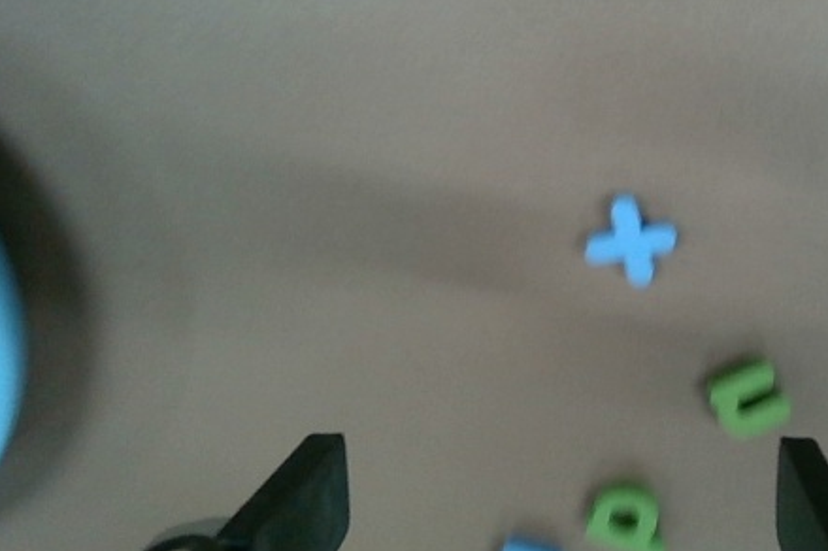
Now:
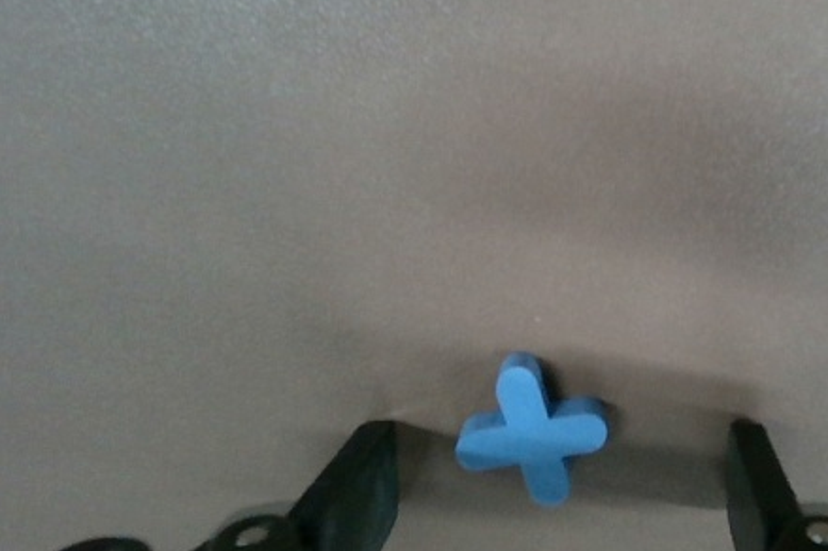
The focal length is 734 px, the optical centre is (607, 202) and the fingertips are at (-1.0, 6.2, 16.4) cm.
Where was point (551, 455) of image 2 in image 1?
[641, 256]
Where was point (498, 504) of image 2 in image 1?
[602, 295]
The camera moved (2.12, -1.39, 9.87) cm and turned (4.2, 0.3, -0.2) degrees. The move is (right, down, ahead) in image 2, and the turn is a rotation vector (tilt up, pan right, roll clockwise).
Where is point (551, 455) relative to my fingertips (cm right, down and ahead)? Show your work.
Match in image 1: (641, 256)
Lens distortion: small
Without the rotation = (641, 256) rotated by (-4.2, -0.3, 0.2) degrees = (637, 311)
Disparity in y = 311 - 455 = -144 px
Pixels from centre = 311 - 202 = 109 px
Depth = (focal length × move down - pixels from centre × move ahead) / disparity = (734 × (-1.39) - 109 × 9.87) / (-144) = (-1020.26 - 1075.83) / (-144) = -2096.09 / (-144) = 14.6 cm
Right of the camera = (x - centre x) × depth / focal length = (551 - 607) × 14.6 / 734 = -1.1 cm
Down from the camera = (y - centre y) × depth / focal length = (455 - 202) × 14.6 / 734 = 5.0 cm
From the fingertips = (right, down, depth) - fingertips = (-1.1, 5.0, 14.6) - (-1.0, 6.2, 16.4) = (-0.1, -1.2, -1.8) cm
If I closed now, would that point be between the fingertips? maybe
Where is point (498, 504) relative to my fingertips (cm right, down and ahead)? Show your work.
Match in image 1: (602, 295)
Lens distortion: small
Without the rotation = (602, 295) rotated by (-4.2, -0.3, 0.2) degrees = (598, 350)
Disparity in y = 350 - 504 = -154 px
Pixels from centre = 350 - 202 = 148 px
Depth = (focal length × move down - pixels from centre × move ahead) / disparity = (734 × (-1.39) - 148 × 9.87) / (-154) = (-1020.26 - 1460.76) / (-154) = -2481.02 / (-154) = 16.1 cm
Right of the camera = (x - centre x) × depth / focal length = (498 - 607) × 16.1 / 734 = -2.4 cm
Down from the camera = (y - centre y) × depth / focal length = (504 - 202) × 16.1 / 734 = 6.6 cm
From the fingertips = (right, down, depth) - fingertips = (-2.4, 6.6, 16.1) - (-1.0, 6.2, 16.4) = (-1.4, 0.4, -0.3) cm
If I closed now, would that point be between the fingertips? yes
